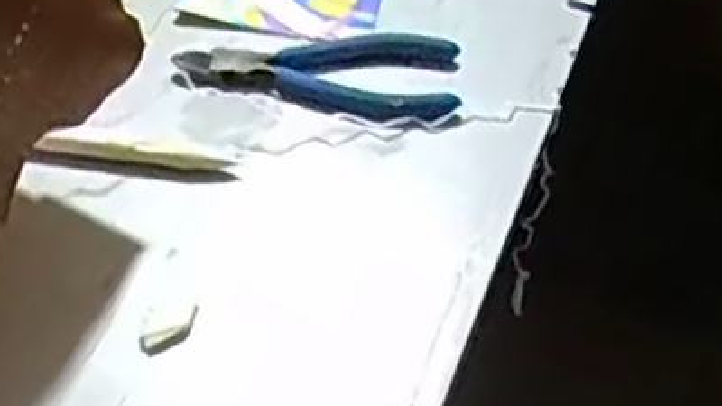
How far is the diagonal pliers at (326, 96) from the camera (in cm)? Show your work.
Edge pixels: (172, 65), (457, 65)
Actual span parallel to the image plane ≈ 12.7 cm
Apparent span = 457 − 172 = 285 px
Focal length ≈ 1120 px
Depth = focal length × actual span / apparent span = 1120 × 12.7 / 285 = 49.9 cm
